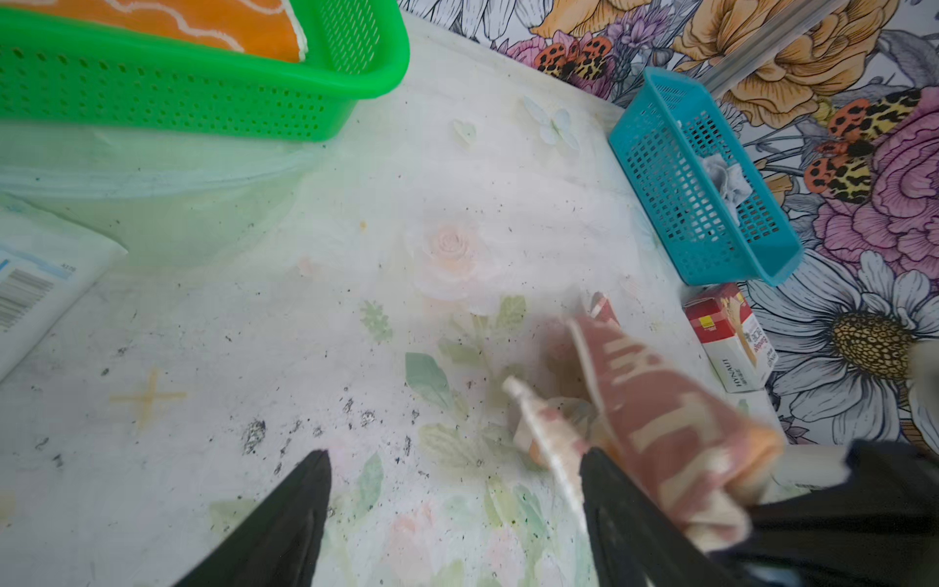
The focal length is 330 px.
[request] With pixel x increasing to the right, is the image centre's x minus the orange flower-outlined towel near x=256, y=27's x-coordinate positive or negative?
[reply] Positive
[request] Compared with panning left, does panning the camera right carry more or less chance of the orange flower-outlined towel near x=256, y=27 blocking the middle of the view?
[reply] Less
